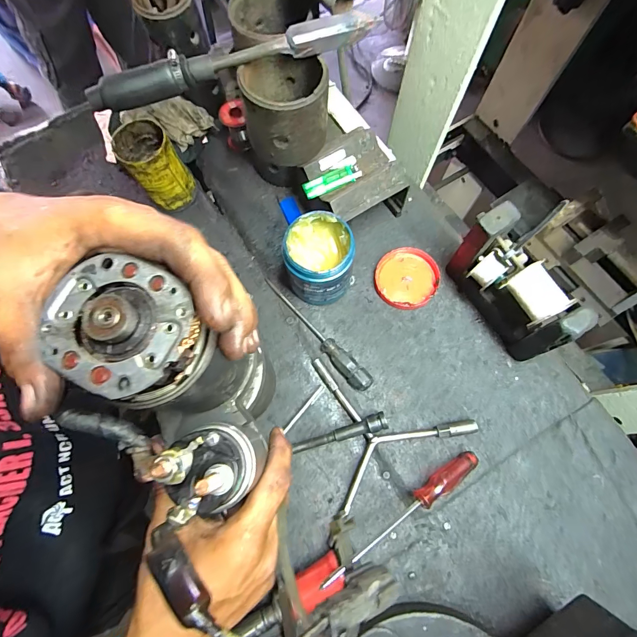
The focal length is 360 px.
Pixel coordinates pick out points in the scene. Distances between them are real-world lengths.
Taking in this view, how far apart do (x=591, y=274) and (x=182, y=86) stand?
0.74 metres

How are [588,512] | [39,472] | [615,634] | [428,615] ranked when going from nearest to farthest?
[39,472], [615,634], [428,615], [588,512]

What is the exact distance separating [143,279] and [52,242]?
47 millimetres

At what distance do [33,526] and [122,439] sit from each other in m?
0.15

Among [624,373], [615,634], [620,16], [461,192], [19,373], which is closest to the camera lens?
[19,373]

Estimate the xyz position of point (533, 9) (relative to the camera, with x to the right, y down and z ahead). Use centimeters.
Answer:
(41.2, -59.2, 70.5)

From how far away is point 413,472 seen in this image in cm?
44.9

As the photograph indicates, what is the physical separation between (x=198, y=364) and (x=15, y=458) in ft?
0.51

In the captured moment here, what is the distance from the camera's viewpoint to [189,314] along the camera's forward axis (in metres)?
0.16

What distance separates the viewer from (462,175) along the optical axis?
105.3cm

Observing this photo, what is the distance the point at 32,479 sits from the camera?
0.774 feet

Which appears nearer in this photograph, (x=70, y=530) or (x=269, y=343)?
(x=70, y=530)

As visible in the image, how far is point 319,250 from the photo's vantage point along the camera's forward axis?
0.47 metres

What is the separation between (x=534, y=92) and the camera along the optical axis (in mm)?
807

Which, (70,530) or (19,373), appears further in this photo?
(70,530)

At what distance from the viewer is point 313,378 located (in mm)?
492

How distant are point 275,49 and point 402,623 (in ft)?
1.96

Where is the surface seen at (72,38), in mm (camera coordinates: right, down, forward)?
(-803, -910, 1174)

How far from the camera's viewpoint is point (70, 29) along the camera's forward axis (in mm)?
1157

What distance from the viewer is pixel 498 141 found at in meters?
0.93

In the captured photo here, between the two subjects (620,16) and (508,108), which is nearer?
(508,108)

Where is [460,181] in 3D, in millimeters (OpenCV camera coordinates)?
(436, -418, 1111)

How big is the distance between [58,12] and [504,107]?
1354 millimetres
